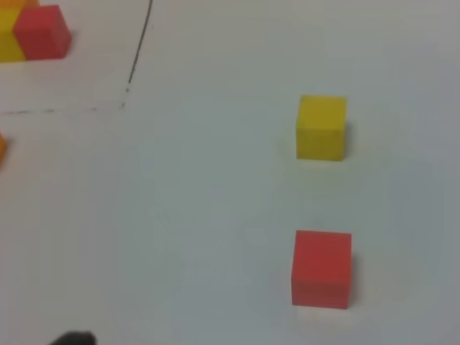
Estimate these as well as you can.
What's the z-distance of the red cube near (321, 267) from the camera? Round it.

15 inches

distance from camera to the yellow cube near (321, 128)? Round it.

18 inches

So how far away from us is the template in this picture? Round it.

22 inches

